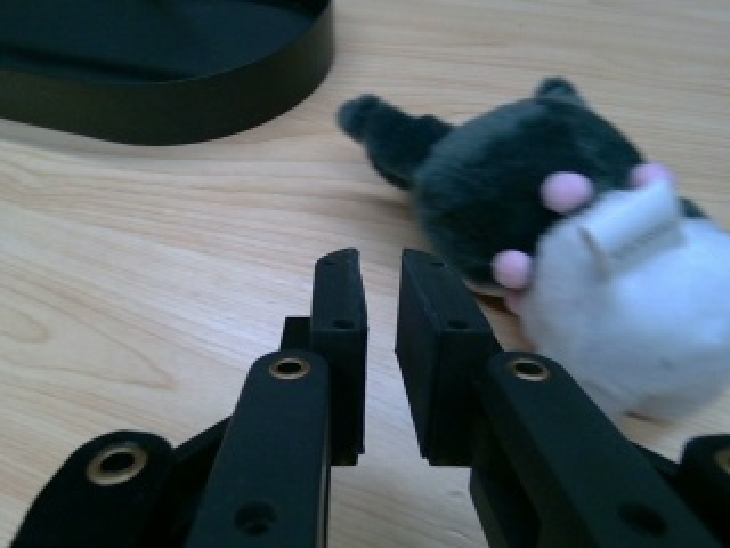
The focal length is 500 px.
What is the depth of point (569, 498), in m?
0.048
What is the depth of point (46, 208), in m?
0.199
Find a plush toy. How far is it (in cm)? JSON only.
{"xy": [644, 295], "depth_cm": 10.2}
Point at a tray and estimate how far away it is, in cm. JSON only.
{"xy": [126, 71], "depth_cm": 26.0}
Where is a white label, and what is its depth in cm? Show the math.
Pixel: (630, 224)
Opposite edges: (590, 245), (679, 203)
Size in pixels = √((679 - 590)² + (245 - 203)²) = 98 px
Real size ≈ 2.0 cm
Distance = focal length × real size / size in pixels = 500 × 2.0 / 98 = 10.2 cm
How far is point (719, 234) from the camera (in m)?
0.107
